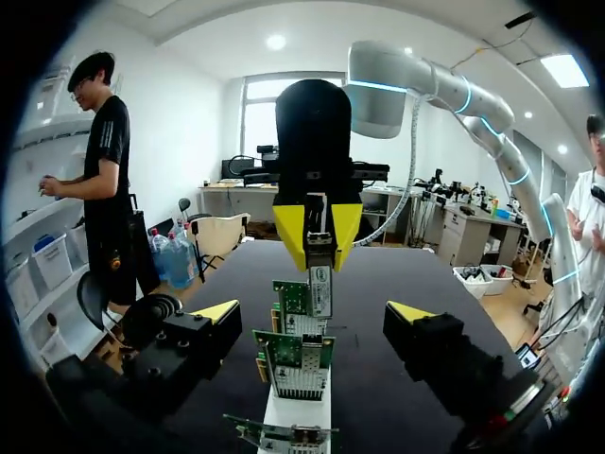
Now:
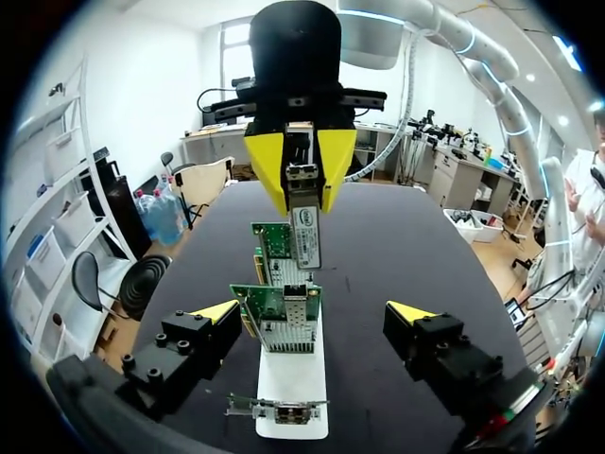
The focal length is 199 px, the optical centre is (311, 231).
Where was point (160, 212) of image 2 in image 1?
[172, 255]
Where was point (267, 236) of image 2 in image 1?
[286, 293]
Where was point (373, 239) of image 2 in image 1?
[382, 300]
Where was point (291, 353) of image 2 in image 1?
[300, 399]
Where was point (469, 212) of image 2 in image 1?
[478, 267]
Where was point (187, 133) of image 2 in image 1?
[206, 183]
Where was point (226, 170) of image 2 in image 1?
[241, 226]
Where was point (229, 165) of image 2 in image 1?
[244, 222]
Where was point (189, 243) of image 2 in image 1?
[202, 289]
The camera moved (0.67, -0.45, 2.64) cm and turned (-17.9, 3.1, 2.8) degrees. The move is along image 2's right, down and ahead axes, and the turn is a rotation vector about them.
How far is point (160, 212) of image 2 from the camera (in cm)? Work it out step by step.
Match in image 1: (172, 255)
Lens distortion: too large to triangulate
Depth by eye ~ 130.5 cm
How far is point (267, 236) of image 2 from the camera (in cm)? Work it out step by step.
Match in image 1: (286, 293)
Lens distortion: small
Corrected for the turn = (286, 293) rotated by (17.9, -3.1, -2.8) degrees = (278, 231)
Parallax in x = 278 - 267 = 11 px
Pixels from centre = 278 - 311 = -33 px
Depth = (focal length * move right - pixels from centre * move ahead) / parallax = (199 * 0.67 - (-33) * 2.64) / 11 = (133.33 - (-87.12)) / 11 = 220.45 / 11 = 20.0 cm
